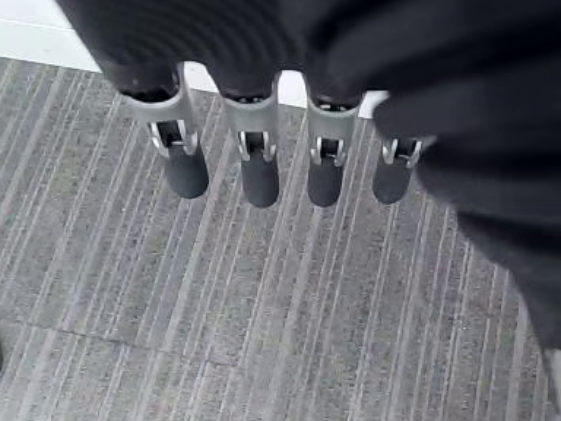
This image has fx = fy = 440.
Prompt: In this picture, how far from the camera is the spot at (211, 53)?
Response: Approx. 0.081m

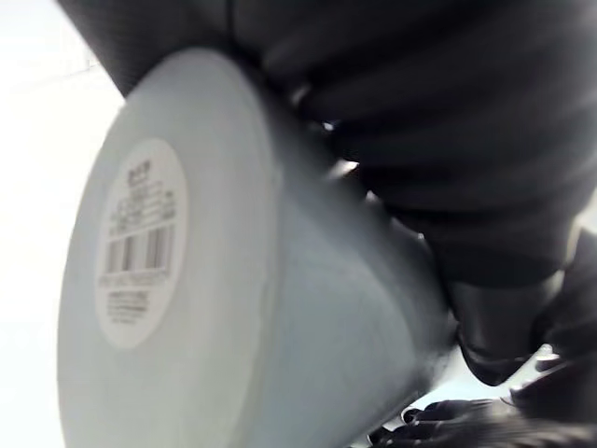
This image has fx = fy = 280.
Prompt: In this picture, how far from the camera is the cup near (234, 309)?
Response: Approx. 0.049m

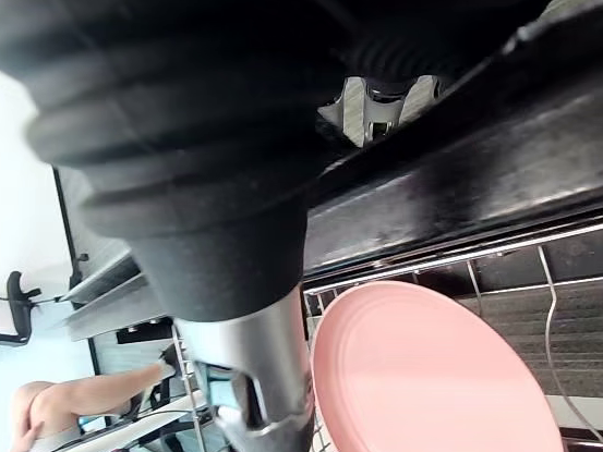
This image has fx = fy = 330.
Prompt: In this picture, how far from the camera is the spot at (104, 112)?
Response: Approx. 0.076m

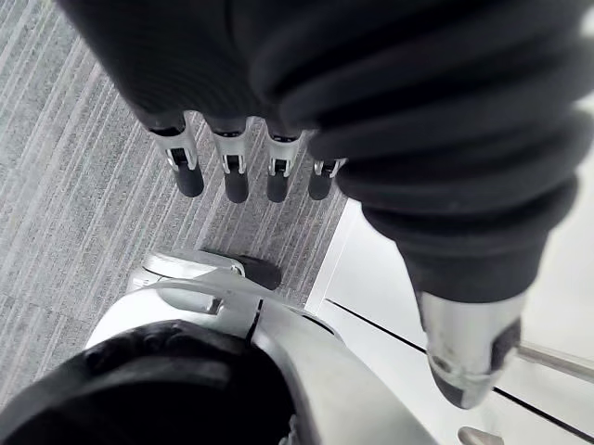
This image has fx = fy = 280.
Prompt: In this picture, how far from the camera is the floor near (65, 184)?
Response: Approx. 0.517m

